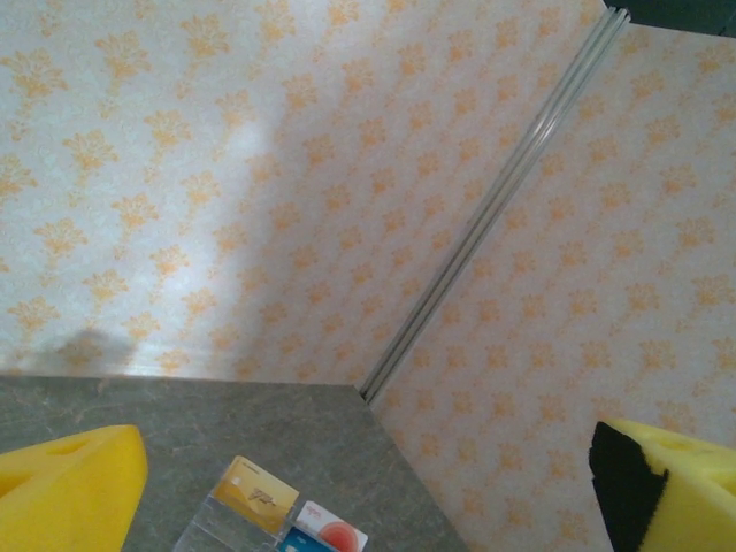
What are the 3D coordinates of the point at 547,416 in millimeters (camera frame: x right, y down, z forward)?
(331, 249, 803)

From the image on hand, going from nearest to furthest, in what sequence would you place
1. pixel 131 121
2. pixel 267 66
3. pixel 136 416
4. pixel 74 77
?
pixel 74 77 < pixel 131 121 < pixel 267 66 < pixel 136 416

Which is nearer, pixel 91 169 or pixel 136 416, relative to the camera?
pixel 91 169

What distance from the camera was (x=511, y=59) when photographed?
0.79 meters

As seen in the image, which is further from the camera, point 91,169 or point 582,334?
point 582,334

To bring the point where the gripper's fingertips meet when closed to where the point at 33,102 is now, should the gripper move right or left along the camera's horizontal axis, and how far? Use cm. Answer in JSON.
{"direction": "left", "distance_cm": 36.6}

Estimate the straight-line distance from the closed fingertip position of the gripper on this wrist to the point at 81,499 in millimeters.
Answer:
52

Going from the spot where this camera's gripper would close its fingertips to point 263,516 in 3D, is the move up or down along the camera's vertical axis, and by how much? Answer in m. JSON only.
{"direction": "down", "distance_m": 0.261}

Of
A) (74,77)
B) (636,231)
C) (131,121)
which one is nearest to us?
(74,77)

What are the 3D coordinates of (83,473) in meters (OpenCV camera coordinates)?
(-0.047, 0.033, 0.075)

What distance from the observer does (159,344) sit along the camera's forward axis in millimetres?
749

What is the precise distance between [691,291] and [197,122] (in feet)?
2.49

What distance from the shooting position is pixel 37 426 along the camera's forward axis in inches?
23.20

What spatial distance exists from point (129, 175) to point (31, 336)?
0.28 metres

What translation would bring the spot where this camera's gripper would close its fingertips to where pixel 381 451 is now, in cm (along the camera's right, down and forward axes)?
(3.7, 32.2, 83.0)

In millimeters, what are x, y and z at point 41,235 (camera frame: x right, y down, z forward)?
(-410, -54, 572)

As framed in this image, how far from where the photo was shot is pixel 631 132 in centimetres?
79.0

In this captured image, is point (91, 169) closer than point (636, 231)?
Yes

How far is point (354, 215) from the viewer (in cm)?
81.0

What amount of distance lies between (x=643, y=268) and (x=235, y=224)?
0.67 m

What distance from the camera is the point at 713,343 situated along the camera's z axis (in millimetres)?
653

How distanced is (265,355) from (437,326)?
1.262 ft

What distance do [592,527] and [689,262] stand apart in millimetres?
445

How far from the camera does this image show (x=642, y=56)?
80.0 cm

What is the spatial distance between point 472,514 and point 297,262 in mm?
588

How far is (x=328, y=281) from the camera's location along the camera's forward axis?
0.86m

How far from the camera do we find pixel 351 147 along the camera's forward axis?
28.73 inches
